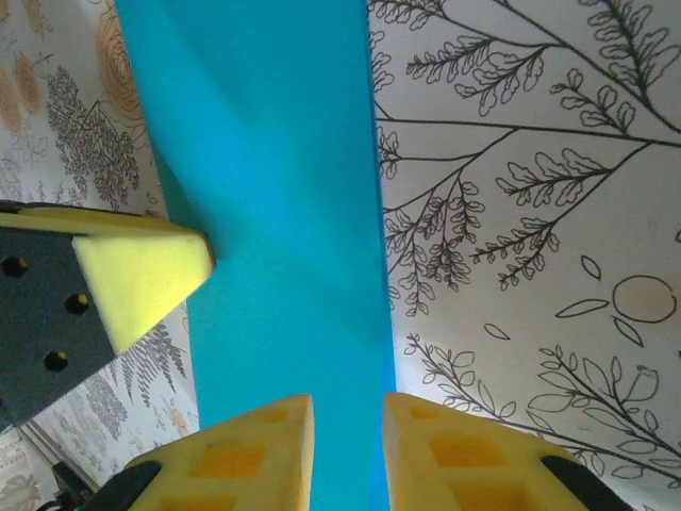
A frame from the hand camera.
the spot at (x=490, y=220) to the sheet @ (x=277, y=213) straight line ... 6.2 cm.
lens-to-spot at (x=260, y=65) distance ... 11.0 cm.
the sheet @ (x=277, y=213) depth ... 12.2 cm.
